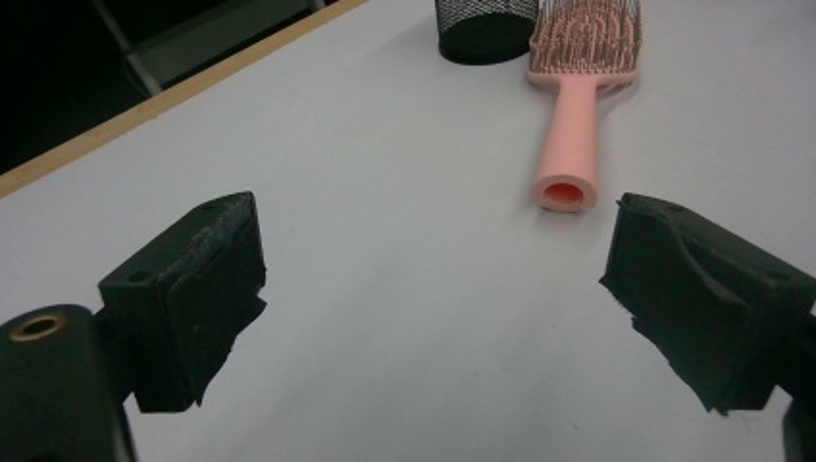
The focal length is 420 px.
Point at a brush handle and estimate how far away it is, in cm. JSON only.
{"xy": [564, 187], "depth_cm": 21.1}
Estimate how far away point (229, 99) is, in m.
0.371
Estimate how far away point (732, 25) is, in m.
0.311
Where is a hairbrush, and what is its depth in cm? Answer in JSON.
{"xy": [586, 41], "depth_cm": 27.4}
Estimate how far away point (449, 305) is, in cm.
18.9
